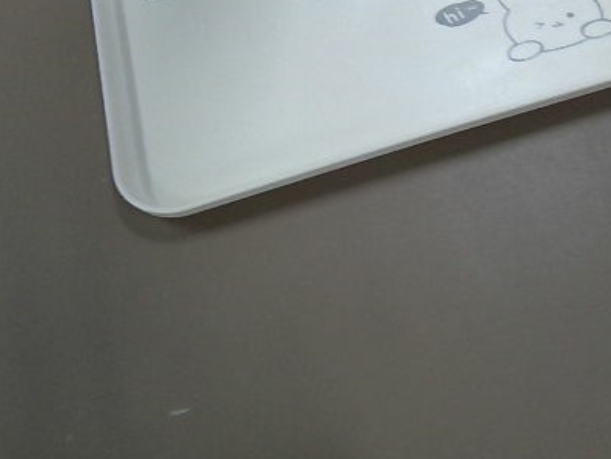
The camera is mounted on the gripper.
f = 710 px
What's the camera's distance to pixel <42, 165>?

40.3 centimetres, roughly.

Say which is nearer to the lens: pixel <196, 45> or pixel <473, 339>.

Pixel <473, 339> is closer to the camera.

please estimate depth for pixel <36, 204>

Its depth is about 39.3 centimetres.

